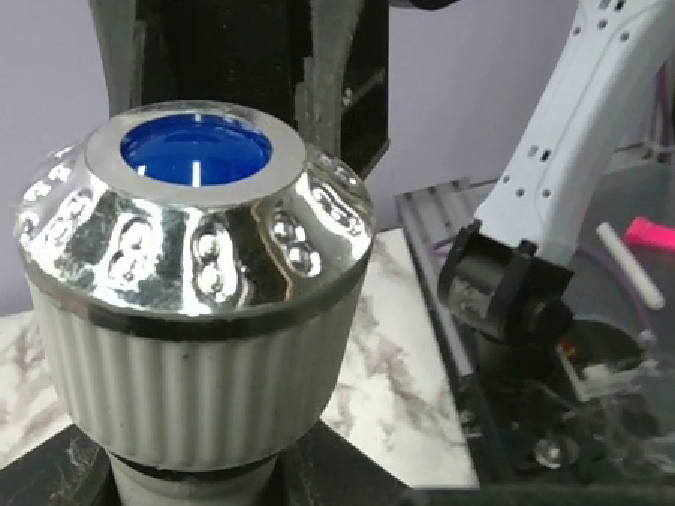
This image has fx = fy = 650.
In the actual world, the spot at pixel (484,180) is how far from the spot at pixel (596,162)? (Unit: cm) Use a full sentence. The 3D distance between the spot at pixel (484,180) and the spot at pixel (596,162) comes to 37.5 centimeters.
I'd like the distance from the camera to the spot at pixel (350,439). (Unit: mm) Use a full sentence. The camera is separated from the spot at pixel (350,439) by 564 millimeters.
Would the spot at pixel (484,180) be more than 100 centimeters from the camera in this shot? No.
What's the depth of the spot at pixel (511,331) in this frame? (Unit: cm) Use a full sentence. From the lens, the spot at pixel (511,331) is about 48.5 centimeters away.
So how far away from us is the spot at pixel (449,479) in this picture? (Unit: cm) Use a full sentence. The spot at pixel (449,479) appears at a camera distance of 51.7 centimeters.
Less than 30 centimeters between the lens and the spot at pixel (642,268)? No.
